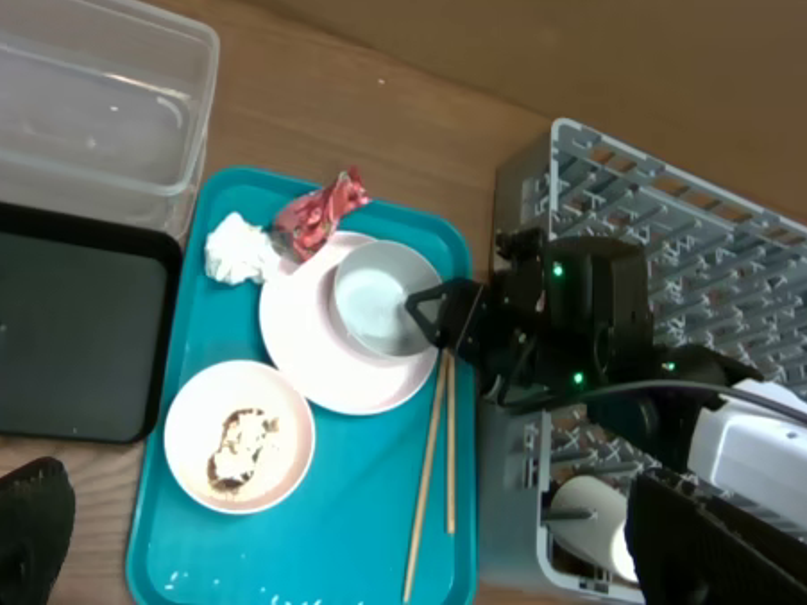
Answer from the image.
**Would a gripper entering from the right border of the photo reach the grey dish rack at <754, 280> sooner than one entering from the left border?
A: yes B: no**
A

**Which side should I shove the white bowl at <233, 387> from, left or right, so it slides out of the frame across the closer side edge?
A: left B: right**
B

